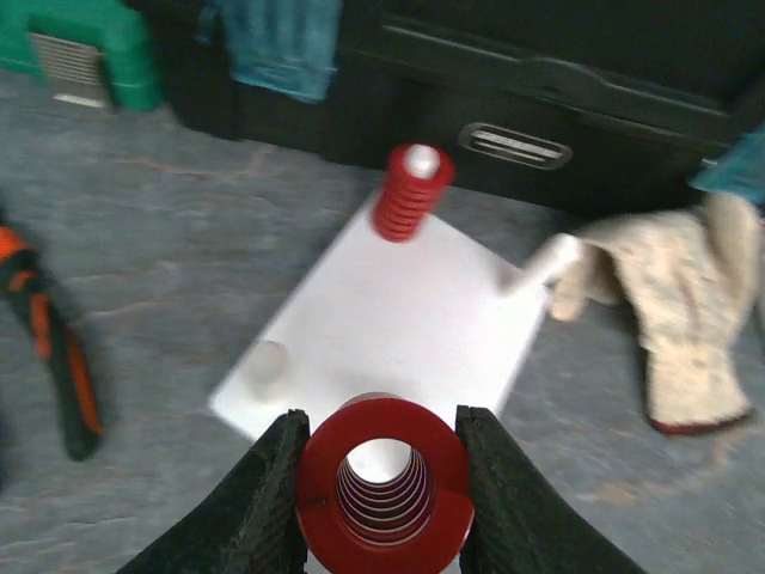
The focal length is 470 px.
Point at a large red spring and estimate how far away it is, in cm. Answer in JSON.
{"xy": [421, 170], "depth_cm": 22.6}
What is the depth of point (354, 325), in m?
0.245
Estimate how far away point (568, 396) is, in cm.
26.4
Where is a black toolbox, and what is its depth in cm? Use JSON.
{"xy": [586, 107], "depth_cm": 22.8}
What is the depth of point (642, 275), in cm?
25.4
